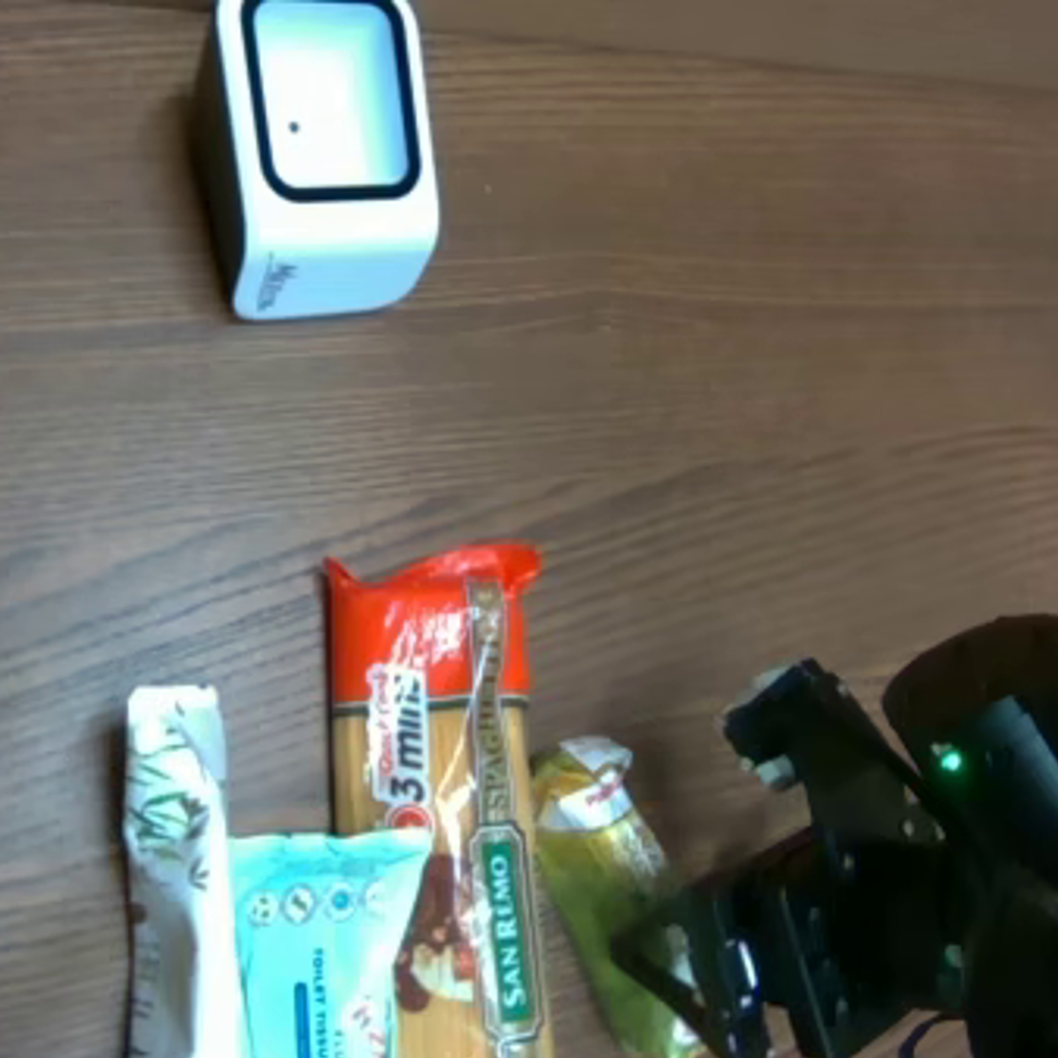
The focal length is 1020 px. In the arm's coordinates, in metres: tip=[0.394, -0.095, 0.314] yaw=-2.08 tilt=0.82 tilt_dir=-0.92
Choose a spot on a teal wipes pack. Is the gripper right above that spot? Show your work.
Teal wipes pack: pixel (323, 887)
Spot straight below the gripper: (74, 868)
Offset right in the picture ≈ 0.085 m
Offset up in the picture ≈ -0.005 m
Picture right, in the arm's axes = (cos(yaw), sin(yaw)) = (cos(-2.08), sin(-2.08)) = (-0.487, -0.873)
Picture up, in the arm's axes = (-sin(yaw), cos(yaw)) = (0.873, -0.487)
Move = offset right · picture right + offset up · picture up = 0.085 · (-0.487, -0.873) + (-0.005) · (0.873, -0.487) = (-0.046, -0.072) m
Target = tip + move = (0.394, -0.095) + (-0.046, -0.072) = (0.348, -0.167) m
Length of the move = √((-0.046)² + (-0.072)²) = 0.085 m
Lined up (within 0.02 m)? 0.085 ≥ 0.02, so no
